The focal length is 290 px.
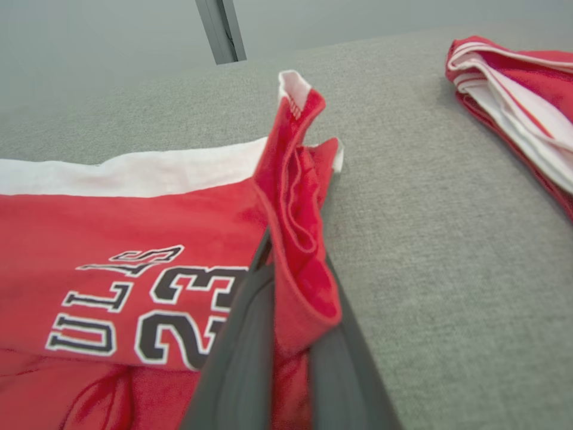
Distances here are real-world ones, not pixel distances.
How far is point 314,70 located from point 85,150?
0.194 metres

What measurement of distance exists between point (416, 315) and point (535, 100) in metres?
0.136

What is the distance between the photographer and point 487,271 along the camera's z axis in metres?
0.115

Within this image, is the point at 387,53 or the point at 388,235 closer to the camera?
the point at 388,235

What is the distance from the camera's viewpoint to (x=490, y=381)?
0.093 meters

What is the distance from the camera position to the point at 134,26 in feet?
1.753

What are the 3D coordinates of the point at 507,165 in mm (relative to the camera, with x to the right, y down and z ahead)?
(116, -26, 148)

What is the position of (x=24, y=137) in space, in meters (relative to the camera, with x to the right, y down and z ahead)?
(-0.234, -0.069, 0.259)

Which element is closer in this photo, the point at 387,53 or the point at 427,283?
the point at 427,283

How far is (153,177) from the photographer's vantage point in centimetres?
16.0

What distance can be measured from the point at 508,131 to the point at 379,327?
12.7 centimetres

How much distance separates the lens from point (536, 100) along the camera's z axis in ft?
0.488

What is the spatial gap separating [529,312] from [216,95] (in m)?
0.249

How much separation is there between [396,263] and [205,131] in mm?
156

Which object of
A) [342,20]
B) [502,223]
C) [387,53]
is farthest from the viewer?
[342,20]

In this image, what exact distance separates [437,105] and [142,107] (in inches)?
9.34

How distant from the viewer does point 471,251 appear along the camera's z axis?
0.121 metres

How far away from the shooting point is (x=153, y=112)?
24.3cm

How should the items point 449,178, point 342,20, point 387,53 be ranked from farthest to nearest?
point 342,20 → point 387,53 → point 449,178

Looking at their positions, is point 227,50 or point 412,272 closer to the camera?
point 412,272

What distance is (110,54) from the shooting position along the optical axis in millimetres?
567

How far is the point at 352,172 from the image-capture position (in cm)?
15.9

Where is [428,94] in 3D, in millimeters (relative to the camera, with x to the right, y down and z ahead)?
(100, -85, 201)
